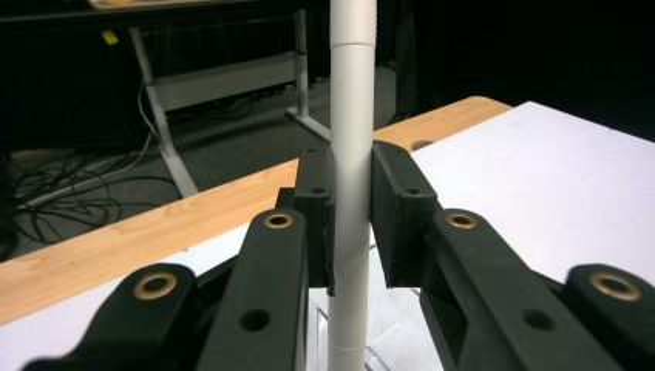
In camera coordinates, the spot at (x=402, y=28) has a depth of 1.41 m.
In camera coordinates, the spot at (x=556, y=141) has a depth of 0.48 m.
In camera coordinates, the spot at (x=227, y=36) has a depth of 1.83 m.
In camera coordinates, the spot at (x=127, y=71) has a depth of 1.48 m.
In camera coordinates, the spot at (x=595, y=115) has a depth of 0.80 m.
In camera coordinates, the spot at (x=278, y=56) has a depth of 1.77 m.
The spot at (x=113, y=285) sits 0.28 m from the camera.
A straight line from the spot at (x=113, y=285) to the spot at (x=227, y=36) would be 1.83 m long.
